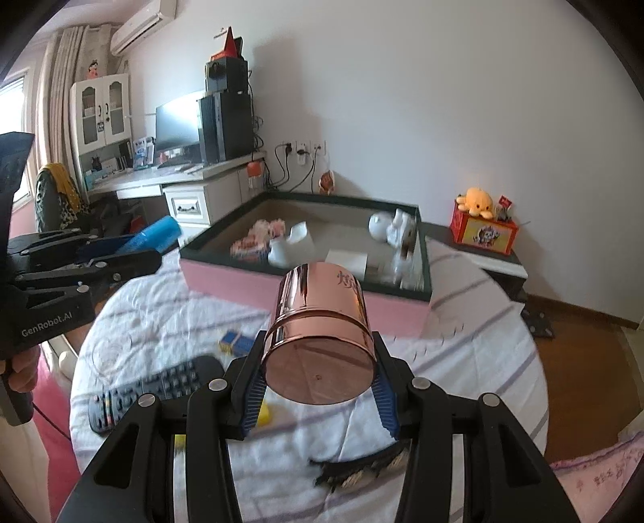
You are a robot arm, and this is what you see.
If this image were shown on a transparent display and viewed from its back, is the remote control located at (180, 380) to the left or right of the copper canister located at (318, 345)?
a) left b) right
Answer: b
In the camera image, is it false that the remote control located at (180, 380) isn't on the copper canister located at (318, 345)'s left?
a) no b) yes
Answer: b
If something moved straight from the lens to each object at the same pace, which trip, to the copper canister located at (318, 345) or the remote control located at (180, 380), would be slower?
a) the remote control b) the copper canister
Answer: a
